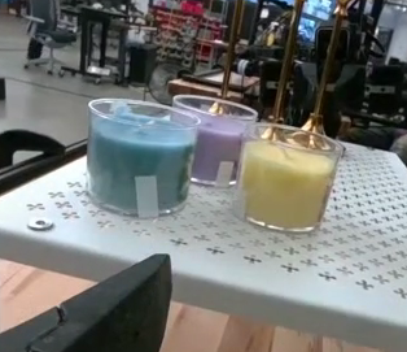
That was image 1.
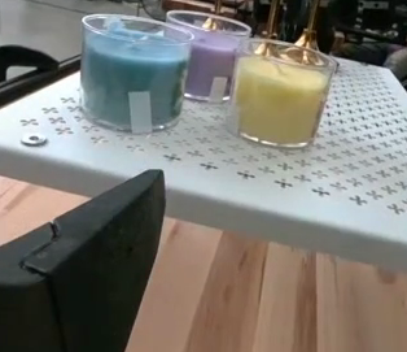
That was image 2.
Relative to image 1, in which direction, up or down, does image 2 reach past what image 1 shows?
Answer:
down
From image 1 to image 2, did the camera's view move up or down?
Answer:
down
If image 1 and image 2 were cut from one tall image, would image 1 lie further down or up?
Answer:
up
